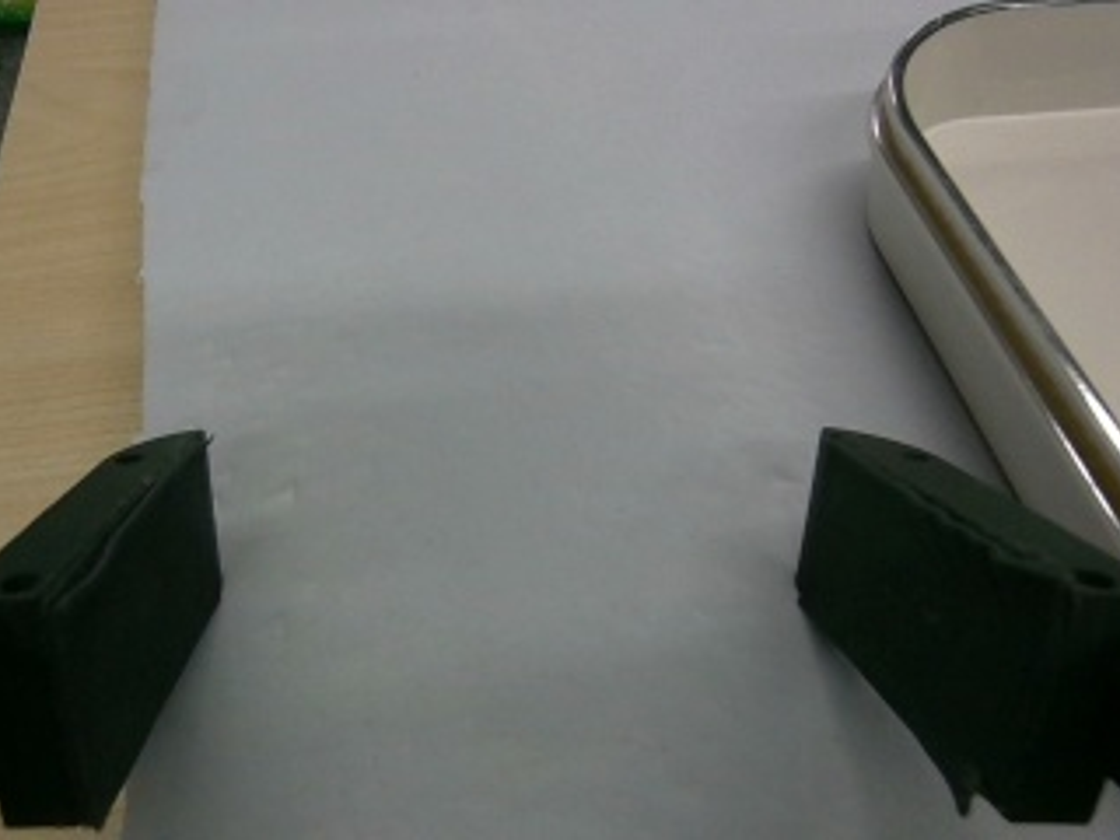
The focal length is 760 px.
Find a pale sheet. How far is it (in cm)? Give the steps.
Position in the image: (526, 309)
Endpoints: (148, 420), (967, 420)
Apparent size = 967 − 148 = 819 px
Physical size ≈ 12.7 cm
Distance from the camera = focal length × physical size / apparent size = 760 × 12.7 / 819 = 11.8 cm
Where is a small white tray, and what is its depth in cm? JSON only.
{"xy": [1030, 183], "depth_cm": 13.8}
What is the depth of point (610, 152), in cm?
14.9
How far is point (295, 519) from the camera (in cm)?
10.9
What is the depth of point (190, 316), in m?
0.129
